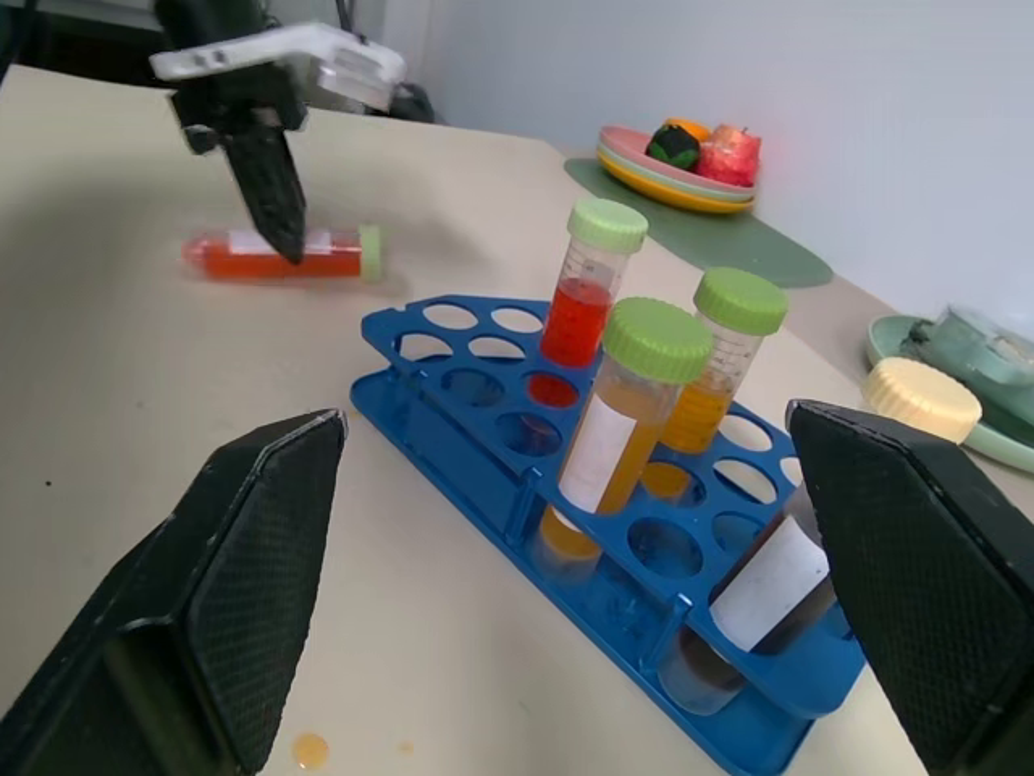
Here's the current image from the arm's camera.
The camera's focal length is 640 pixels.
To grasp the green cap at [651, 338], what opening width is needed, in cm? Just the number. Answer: 3.4
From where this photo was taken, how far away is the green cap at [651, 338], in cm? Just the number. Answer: 20.2
